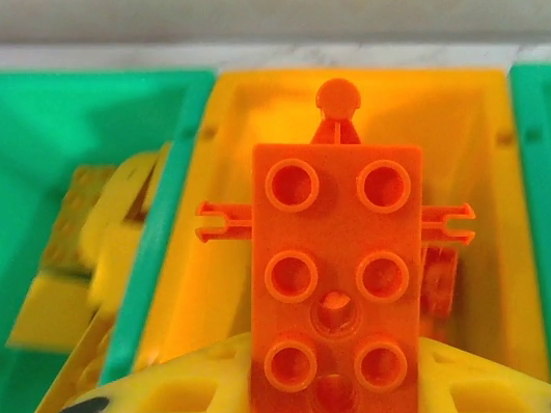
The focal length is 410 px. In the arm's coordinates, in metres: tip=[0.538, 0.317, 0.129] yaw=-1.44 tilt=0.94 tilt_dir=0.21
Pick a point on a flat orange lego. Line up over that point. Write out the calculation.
Flat orange lego: pixel (337, 260)
Where the gripper would land: (334, 359)
Offset right in the image: about 0.004 m
Offset up in the image: about 0.014 m
Image right, in the arm's axes = (cos(yaw), sin(yaw)) = (cos(-1.44), sin(-1.44)) = (0.130, -0.991)
Image up, in the arm's axes = (-sin(yaw), cos(yaw)) = (0.991, 0.130)
Move = offset right * image right + offset up * image up = 0.004 * (0.130, -0.991) + 0.014 * (0.991, 0.130) = (0.014, -0.002) m
New position = tip + move = (0.538, 0.317) + (0.014, -0.002) = (0.552, 0.315) m
Length of the move = sqrt(0.014^2 + (-0.002)^2) = 0.014 m
Lined up before the move (within 0.02 m)? 0.014 < 0.02, so yes
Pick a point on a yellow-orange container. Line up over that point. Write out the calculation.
Yellow-orange container: pixel (472, 136)
Where the gripper would land: (334, 359)
Offset right in the image: about 0.053 m
Offset up in the image: about 0.094 m
Image right, in the arm's axes = (cos(yaw), sin(yaw)) = (cos(-1.44), sin(-1.44)) = (0.130, -0.991)
Image up, in the arm's axes = (-sin(yaw), cos(yaw)) = (0.991, 0.130)
Move = offset right * image right + offset up * image up = 0.053 * (0.130, -0.991) + 0.094 * (0.991, 0.130) = (0.100, -0.040) m
New position = tip + move = (0.538, 0.317) + (0.100, -0.040) = (0.638, 0.277) m
Length of the move = sqrt(0.100^2 + (-0.040)^2) = 0.108 m
Lined up before the move (within 0.02 m)? 0.108 >= 0.02, so no
